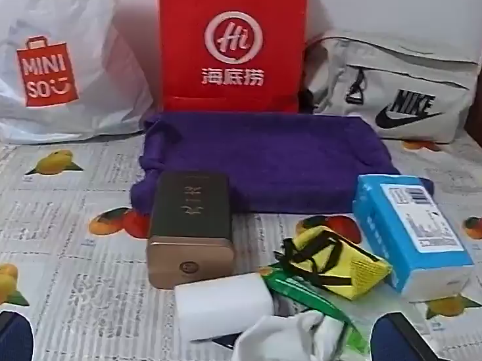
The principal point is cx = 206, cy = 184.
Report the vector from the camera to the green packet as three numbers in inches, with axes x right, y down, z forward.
(3.7, 3.3, 14.3)
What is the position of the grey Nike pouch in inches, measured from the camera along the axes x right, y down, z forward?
(13.4, -7.2, 24.2)
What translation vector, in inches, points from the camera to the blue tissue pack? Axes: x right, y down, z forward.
(8.8, 1.3, 15.1)
